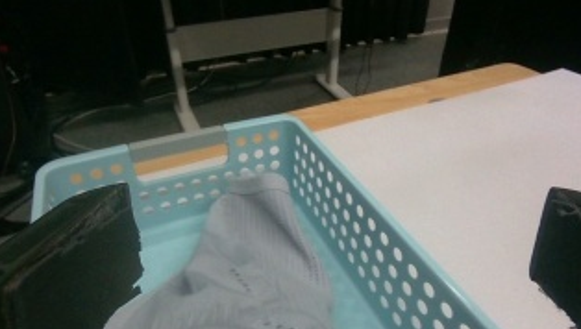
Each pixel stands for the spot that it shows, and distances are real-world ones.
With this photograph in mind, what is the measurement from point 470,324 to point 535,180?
0.953 ft

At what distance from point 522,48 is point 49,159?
1.696 meters

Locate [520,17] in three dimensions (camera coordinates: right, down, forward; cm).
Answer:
(73.6, -46.9, 128.8)

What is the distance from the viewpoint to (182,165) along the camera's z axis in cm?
44.6

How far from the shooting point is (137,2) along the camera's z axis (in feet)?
5.844

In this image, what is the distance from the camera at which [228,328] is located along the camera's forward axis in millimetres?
195

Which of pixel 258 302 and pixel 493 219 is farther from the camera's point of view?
pixel 493 219

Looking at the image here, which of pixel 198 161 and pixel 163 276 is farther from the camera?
pixel 198 161

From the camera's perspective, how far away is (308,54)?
2473 millimetres

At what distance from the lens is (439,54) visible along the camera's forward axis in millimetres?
2510

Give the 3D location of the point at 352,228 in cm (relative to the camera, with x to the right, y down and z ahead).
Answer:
(4.6, 4.7, 29.3)

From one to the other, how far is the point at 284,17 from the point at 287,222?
1736 mm

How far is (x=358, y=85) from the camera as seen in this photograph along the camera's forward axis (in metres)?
2.105

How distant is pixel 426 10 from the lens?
8.838 feet

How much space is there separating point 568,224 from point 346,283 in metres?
0.246

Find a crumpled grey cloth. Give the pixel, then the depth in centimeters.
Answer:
[256,304], 22.3 centimeters

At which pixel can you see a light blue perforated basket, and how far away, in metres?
[385,248], 0.258 metres

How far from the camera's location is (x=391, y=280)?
0.845 feet

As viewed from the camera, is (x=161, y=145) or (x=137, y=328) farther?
(x=161, y=145)
